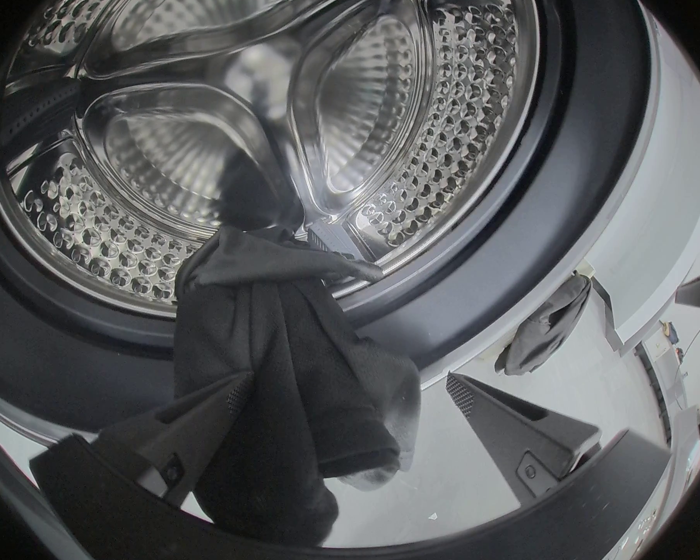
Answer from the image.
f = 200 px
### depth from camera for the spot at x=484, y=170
12.4 centimeters

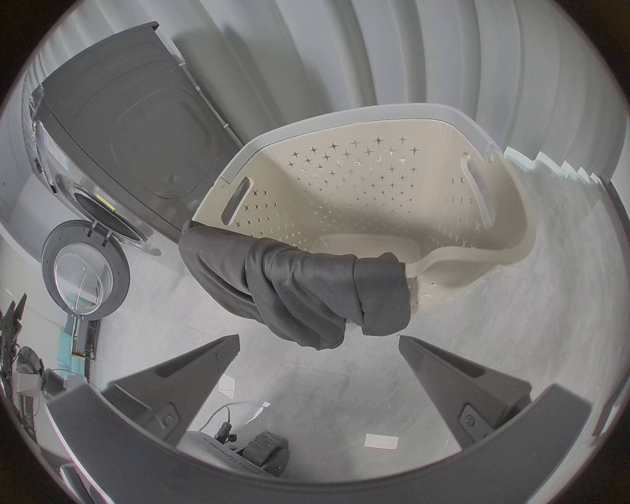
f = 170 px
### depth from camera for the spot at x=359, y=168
31.6 centimeters

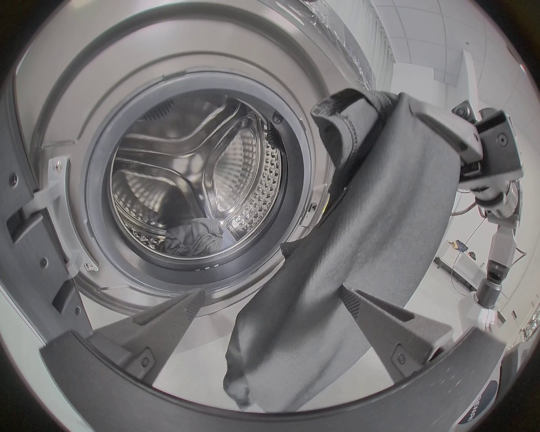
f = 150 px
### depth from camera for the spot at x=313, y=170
26.5 centimeters

